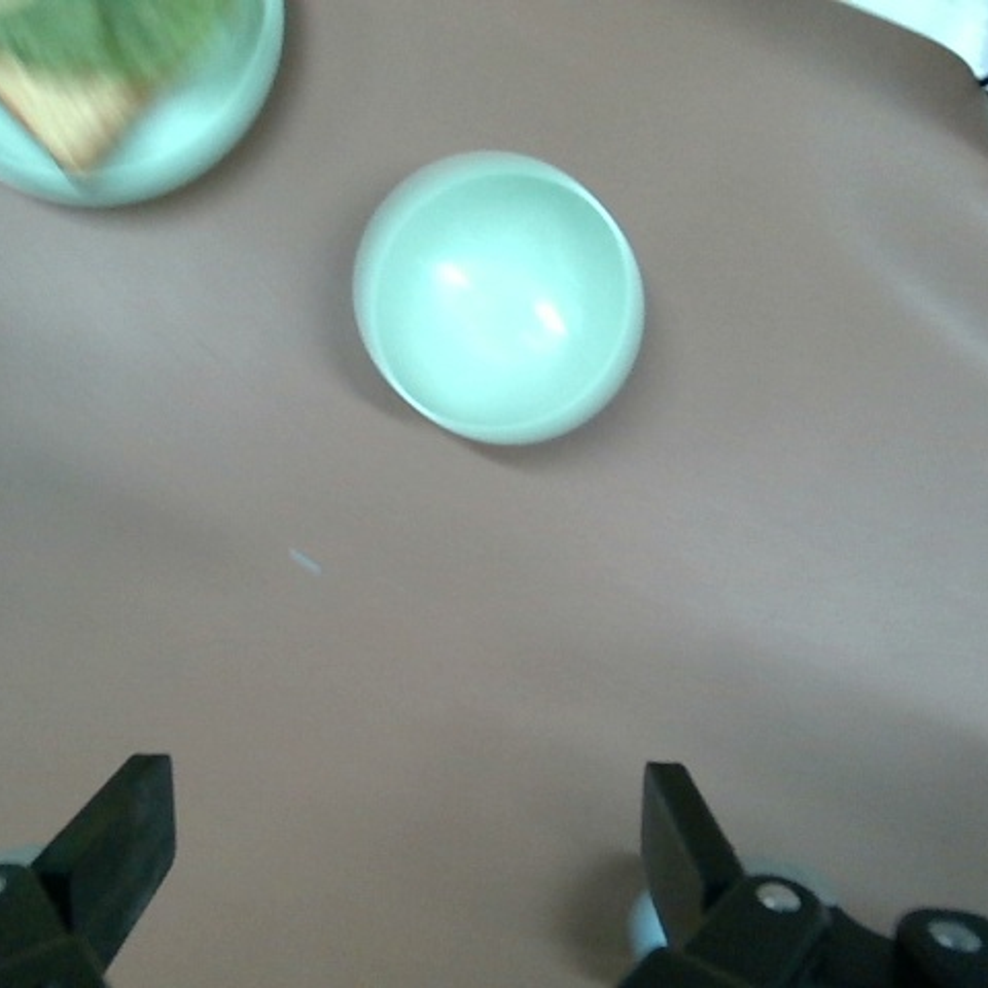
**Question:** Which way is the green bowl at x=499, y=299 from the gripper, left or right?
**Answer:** Hmm, right.

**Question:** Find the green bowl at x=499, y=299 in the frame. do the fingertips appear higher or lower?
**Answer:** In the frame, the fingertips appear lower than the green bowl at x=499, y=299.

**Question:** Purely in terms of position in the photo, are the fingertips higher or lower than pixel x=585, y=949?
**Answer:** The fingertips are higher in the photo.

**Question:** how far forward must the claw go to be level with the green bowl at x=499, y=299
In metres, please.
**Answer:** That'd be 0.277 metres.

